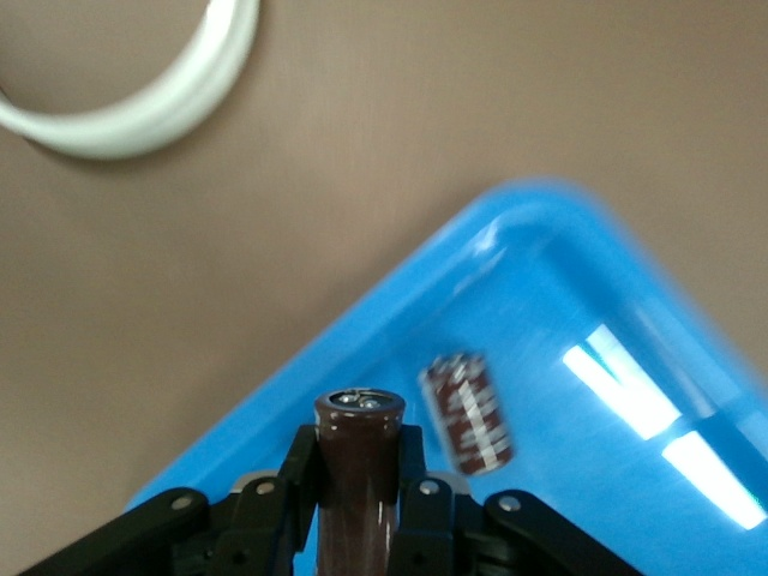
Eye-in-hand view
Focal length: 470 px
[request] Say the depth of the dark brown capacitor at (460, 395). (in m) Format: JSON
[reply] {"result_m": 0.191}
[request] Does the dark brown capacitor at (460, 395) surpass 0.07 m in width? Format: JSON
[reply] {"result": false}
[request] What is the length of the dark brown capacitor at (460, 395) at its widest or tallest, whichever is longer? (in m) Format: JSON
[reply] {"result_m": 0.048}
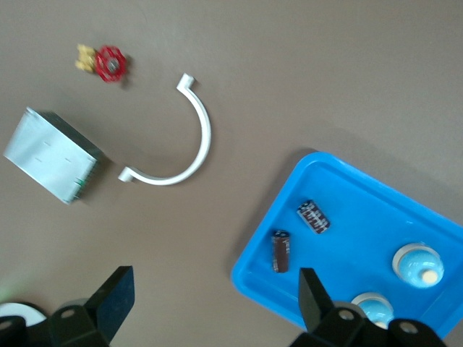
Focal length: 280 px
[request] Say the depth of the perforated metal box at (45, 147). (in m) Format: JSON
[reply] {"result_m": 0.440}
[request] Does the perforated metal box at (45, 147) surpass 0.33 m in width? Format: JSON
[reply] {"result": false}
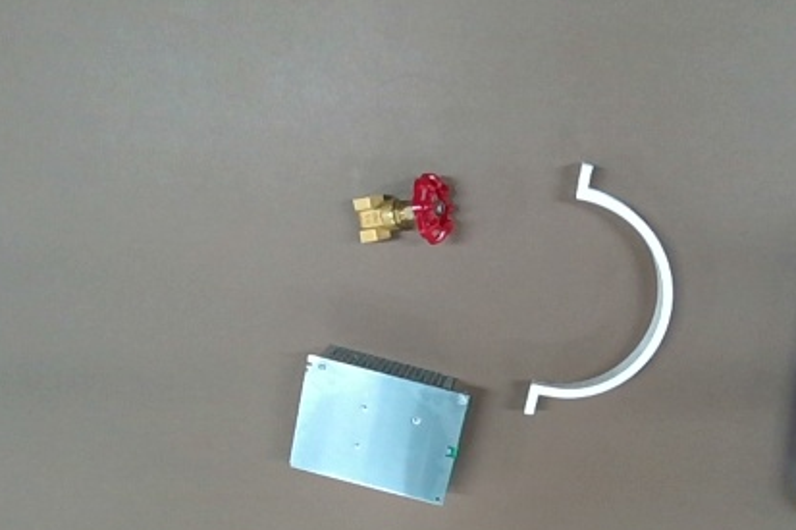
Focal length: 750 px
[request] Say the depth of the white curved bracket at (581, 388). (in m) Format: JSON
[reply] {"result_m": 0.586}
